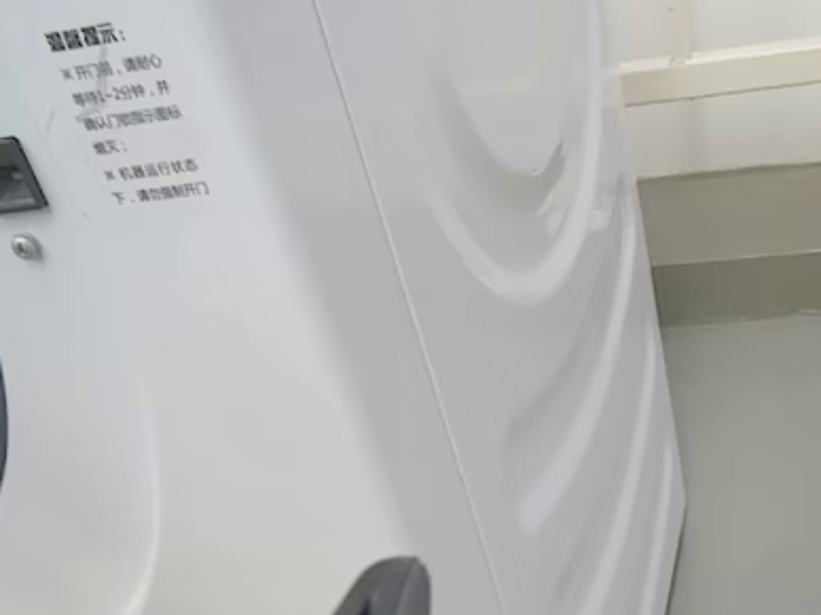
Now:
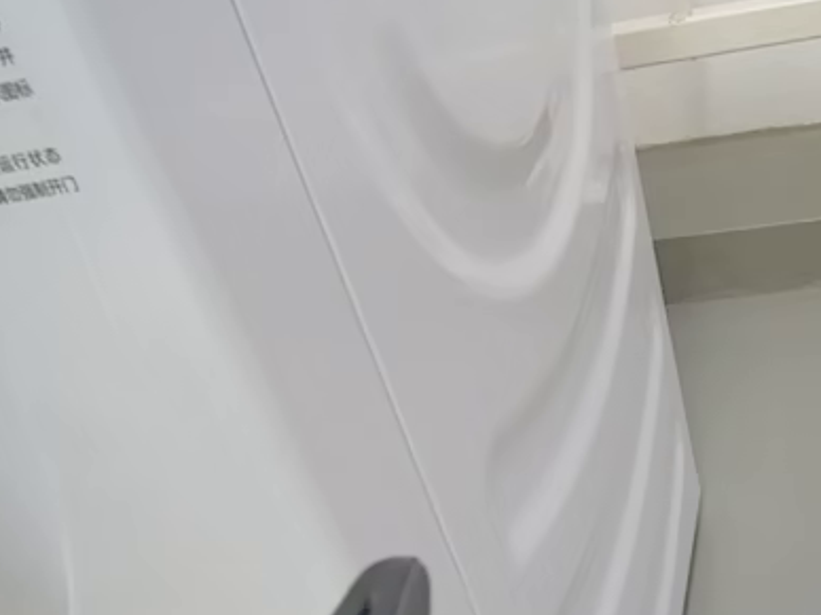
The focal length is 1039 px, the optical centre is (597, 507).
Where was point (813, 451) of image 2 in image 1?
[793, 465]
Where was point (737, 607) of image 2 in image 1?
[717, 605]
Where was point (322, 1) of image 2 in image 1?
[392, 48]
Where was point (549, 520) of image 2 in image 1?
[553, 502]
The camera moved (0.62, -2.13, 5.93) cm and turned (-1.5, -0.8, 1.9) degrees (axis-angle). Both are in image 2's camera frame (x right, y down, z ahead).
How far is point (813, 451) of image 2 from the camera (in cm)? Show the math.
Match in image 1: (793, 465)
Lens distortion: small
Without the rotation = (793, 465) rotated by (1.5, 0.8, -1.9) degrees = (806, 431)
Shift in y = 431 - 451 = -20 px
Pixels from centre = 431 - 507 = -76 px
Depth = (focal length * move down - pixels from centre * move ahead) / shift = (1039 * (-2.13) - (-76) * 5.93) / (-20) = (-2213.07 - (-450.68)) / (-20) = -1762.39 / (-20) = 88.1 cm
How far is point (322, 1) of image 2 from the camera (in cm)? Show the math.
Match in image 1: (392, 48)
Lens distortion: small
Without the rotation = (392, 48) rotated by (1.5, 0.8, -1.9) degrees = (389, 23)
Shift in x = 389 - 322 = 67 px
Pixels from centre = 389 - 597 = -208 px
Depth = (focal length * move right - pixels from centre * move ahead) / shift = (1039 * 0.62 - (-208) * 5.93) / 67 = (644.18 - (-1233.44)) / 67 = 1877.62 / 67 = 28.0 cm
